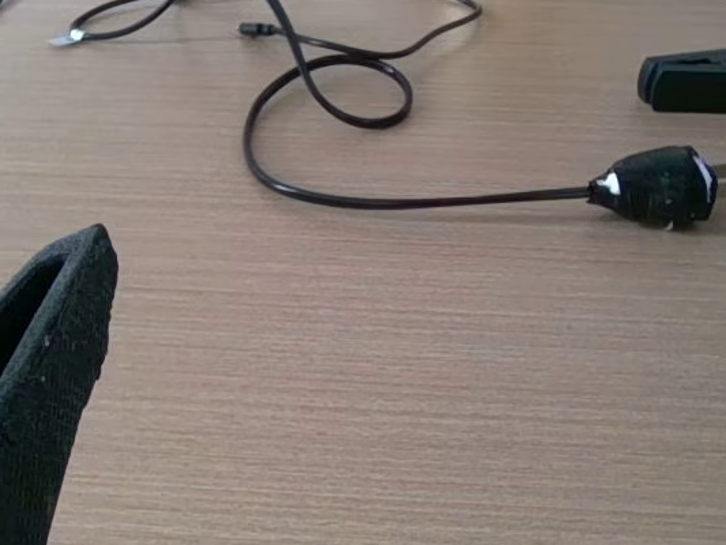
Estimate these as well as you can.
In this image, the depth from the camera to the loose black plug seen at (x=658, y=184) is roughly 0.302 meters.
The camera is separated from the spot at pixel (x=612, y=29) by 0.454 meters.
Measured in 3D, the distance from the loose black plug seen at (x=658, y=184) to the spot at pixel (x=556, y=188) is 0.035 meters.
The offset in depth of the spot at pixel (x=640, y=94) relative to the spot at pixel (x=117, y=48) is -0.059 meters.
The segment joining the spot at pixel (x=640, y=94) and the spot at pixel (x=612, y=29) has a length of 0.083 meters.
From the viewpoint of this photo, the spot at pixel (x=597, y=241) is 0.311 meters away.
